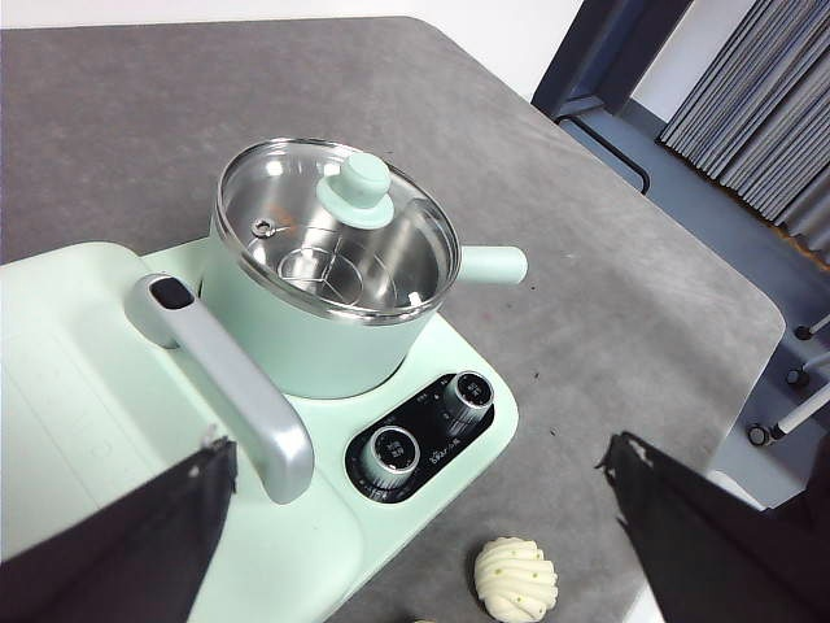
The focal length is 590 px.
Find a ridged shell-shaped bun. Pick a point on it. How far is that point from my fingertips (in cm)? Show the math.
Where the fingertips would meet: pixel (429, 453), depth ≈ 12.3 cm
Ridged shell-shaped bun: pixel (516, 589), depth ≈ 38.5 cm
Ahead = object depth - fingertip depth = 38.5 - 12.3 = 26.2 cm
Right of the fingertips ≈ 5.9 cm
Down from the fingertips ≈ 15.1 cm
Distance = √(ahead² + right² + down²) = √(26.2² + 5.9² + 15.1²) = 30.8 cm
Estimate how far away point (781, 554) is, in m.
0.08
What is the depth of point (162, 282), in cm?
30.9
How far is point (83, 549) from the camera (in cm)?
8.1
